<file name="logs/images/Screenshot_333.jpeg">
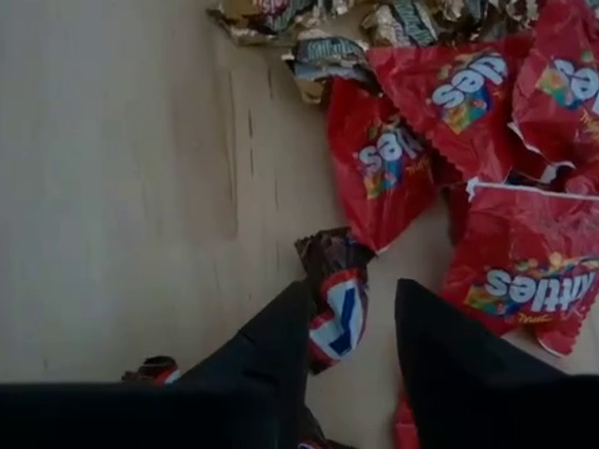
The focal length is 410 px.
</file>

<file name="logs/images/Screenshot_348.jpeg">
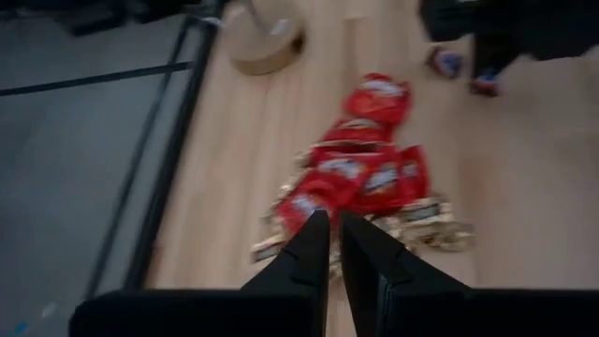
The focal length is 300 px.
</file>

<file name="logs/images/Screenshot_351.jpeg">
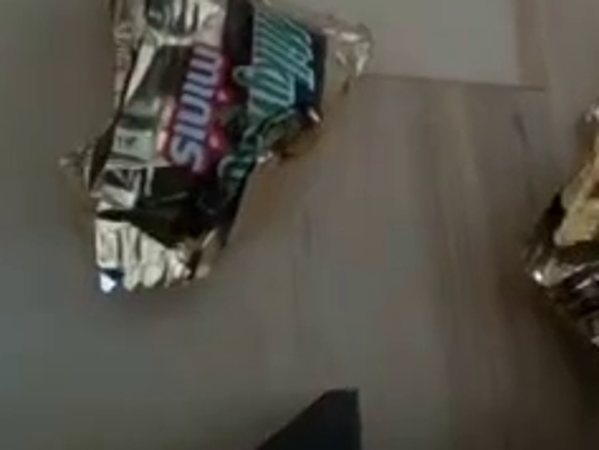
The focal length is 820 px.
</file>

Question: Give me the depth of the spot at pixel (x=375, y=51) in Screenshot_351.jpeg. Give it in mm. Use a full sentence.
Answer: The estimated depth of the spot at pixel (x=375, y=51) in Screenshot_351.jpeg from the camera is 127mm.

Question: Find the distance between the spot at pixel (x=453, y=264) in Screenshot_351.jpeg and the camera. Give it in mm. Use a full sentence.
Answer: The spot at pixel (x=453, y=264) in Screenshot_351.jpeg lies at roughly 120mm from the camera.

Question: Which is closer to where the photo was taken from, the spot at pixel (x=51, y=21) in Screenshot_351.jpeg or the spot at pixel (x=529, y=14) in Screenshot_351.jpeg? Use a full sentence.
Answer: Of the spot at pixel (x=51, y=21) in Screenshot_351.jpeg and the spot at pixel (x=529, y=14) in Screenshot_351.jpeg, the lower depth value goes to the spot at pixel (x=51, y=21) in Screenshot_351.jpeg.

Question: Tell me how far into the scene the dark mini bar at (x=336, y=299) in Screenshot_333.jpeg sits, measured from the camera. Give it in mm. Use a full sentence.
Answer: The estimated depth of the dark mini bar at (x=336, y=299) in Screenshot_333.jpeg from the camera is 131mm.

